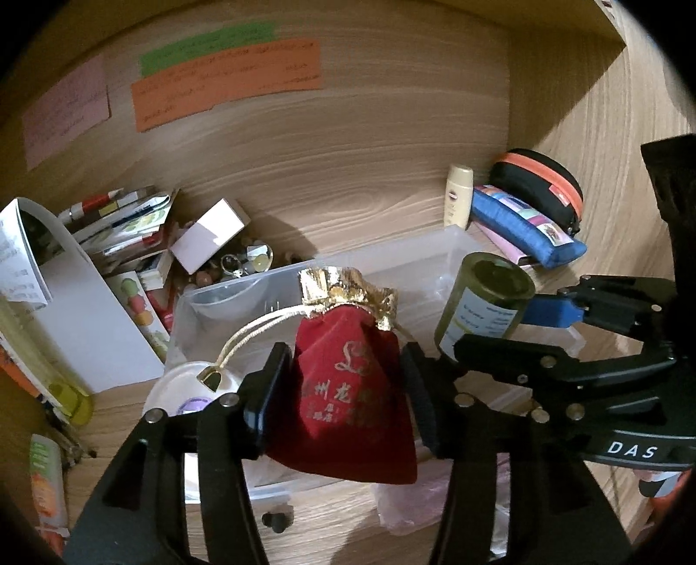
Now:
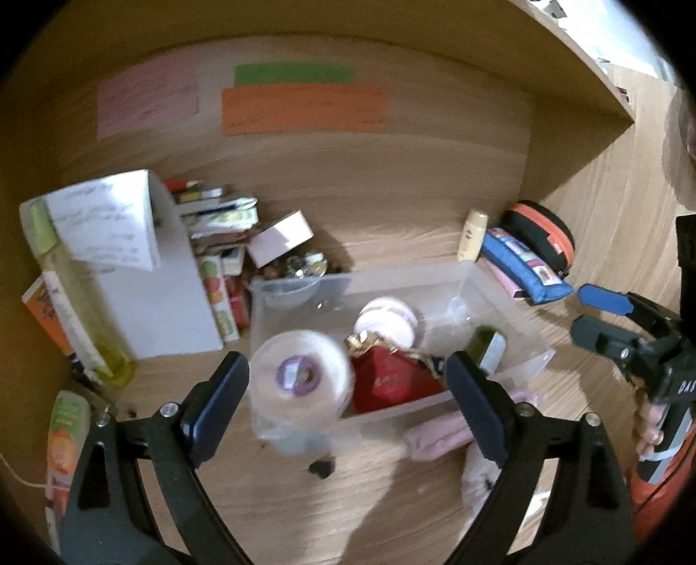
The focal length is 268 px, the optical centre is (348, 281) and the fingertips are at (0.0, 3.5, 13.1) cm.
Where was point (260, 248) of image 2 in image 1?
[187, 251]
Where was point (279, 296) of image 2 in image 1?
[215, 305]
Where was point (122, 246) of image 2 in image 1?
[25, 283]
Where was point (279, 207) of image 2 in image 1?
[214, 198]
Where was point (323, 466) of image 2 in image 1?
[277, 518]
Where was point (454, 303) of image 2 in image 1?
[442, 284]
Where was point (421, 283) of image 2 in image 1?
[393, 263]
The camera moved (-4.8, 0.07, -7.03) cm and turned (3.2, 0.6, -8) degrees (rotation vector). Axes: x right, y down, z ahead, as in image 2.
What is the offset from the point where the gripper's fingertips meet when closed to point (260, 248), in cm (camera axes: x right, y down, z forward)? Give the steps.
Same point in image 1: (187, 251)
Lens distortion: too large to triangulate
Estimated depth ≈ 28.2 cm
Right of the camera ≈ -9.6 cm
Down from the camera ≈ -3.7 cm
Offset = (right, down, depth) - fingertips = (-9.6, -3.7, 28.2) - (0.0, 3.5, 13.1) = (-9.6, -7.2, 15.1) cm
Between the fingers? no
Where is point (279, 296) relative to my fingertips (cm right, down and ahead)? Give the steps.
Same point in image 1: (215, 305)
Lens distortion: too large to triangulate
Estimated depth ≈ 28.3 cm
Right of the camera = (x - centre x) · depth / focal length = (279 - 348) · 28.3 / 268 = -7.3 cm
Down from the camera = (y - centre y) · depth / focal length = (296 - 281) · 28.3 / 268 = 1.6 cm
Offset = (right, down, depth) - fingertips = (-7.3, 1.6, 28.3) - (0.0, 3.5, 13.1) = (-7.3, -1.9, 15.2) cm
Between the fingers? no
